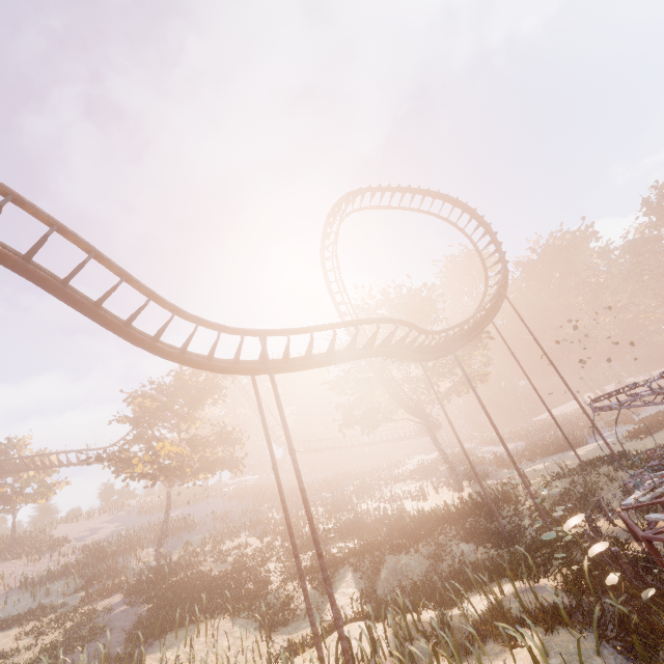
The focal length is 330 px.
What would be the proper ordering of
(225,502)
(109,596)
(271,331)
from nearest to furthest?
(271,331) → (109,596) → (225,502)

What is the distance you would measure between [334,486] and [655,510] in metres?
36.0

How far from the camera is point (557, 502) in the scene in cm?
1709

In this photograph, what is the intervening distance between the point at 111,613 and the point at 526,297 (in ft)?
240

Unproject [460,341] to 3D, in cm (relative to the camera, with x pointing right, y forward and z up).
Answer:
(759, 1967, -58)

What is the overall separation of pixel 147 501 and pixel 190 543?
37847 millimetres

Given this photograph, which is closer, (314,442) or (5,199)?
(5,199)

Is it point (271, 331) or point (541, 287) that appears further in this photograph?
point (541, 287)

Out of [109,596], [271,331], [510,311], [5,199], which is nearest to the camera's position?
[5,199]

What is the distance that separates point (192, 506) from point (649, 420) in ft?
179

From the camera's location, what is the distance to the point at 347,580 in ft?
52.5

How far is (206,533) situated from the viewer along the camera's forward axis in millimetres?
32531

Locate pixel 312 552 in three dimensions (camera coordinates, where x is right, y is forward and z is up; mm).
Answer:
(-1246, 21547, -14308)

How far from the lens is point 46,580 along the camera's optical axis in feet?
87.2

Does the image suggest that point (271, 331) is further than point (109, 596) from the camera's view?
No

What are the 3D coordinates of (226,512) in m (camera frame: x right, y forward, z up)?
(-12.43, 39.19, -21.25)

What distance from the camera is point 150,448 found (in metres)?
25.5

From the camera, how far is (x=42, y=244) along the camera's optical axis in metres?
8.04

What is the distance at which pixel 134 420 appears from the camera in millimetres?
27578

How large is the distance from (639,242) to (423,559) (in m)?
82.2

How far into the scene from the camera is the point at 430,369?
2703cm

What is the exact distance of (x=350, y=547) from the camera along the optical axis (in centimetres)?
2156

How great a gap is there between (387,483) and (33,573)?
112 ft
